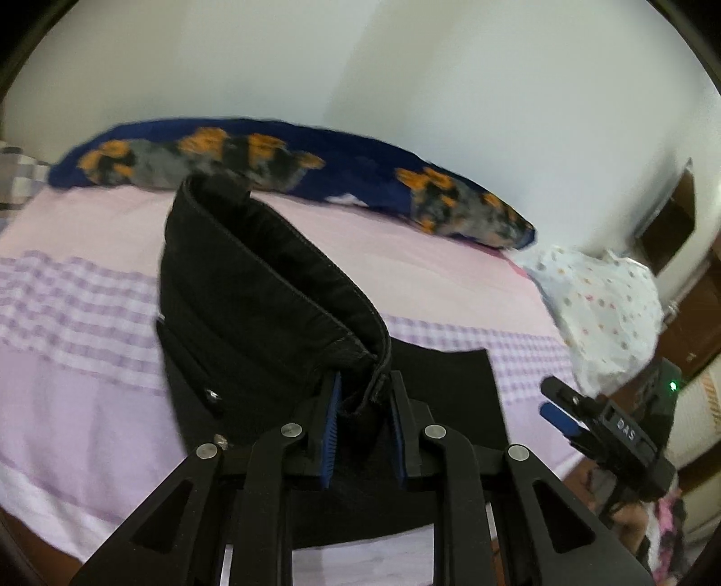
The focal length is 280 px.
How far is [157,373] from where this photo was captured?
203 mm

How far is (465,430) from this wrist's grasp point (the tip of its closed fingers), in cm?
24.6

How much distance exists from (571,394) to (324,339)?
0.207 m

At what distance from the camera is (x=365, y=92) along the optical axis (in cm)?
42.5

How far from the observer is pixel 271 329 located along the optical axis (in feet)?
0.432

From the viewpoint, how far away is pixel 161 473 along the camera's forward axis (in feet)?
0.494

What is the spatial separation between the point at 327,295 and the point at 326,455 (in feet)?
0.275

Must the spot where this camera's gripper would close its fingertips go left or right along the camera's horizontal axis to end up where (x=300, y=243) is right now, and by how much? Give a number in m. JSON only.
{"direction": "left", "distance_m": 0.032}

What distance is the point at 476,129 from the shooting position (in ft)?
1.658

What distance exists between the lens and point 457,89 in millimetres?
426

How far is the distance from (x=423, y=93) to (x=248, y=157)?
370mm

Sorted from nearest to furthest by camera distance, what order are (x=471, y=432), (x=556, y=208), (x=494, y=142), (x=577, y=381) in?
(x=471, y=432) → (x=494, y=142) → (x=577, y=381) → (x=556, y=208)

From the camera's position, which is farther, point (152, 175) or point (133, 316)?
point (152, 175)

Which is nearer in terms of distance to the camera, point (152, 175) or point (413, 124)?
point (152, 175)

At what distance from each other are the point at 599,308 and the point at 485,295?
0.674m

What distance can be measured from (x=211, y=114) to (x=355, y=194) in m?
0.344

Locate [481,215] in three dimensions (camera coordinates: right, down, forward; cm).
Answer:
(26.3, -19.6, 54.7)

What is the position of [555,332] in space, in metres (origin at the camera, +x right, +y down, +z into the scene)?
(0.520, 0.075, 0.614)

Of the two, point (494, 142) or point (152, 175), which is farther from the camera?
point (494, 142)

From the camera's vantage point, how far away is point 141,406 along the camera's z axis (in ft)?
0.577

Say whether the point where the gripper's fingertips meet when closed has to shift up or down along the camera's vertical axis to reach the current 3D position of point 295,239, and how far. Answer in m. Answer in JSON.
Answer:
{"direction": "up", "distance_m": 0.069}

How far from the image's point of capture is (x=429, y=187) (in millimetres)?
478

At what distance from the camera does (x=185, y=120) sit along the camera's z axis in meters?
0.312

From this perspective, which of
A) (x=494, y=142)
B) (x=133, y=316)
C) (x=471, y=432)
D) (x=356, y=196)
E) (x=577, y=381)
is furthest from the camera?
(x=577, y=381)

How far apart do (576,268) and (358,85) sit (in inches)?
38.30

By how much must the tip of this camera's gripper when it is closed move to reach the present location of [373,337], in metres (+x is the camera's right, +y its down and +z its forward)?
(0.006, -0.019, 0.004)

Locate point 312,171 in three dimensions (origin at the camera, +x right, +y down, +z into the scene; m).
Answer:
(-0.081, -0.215, 0.408)
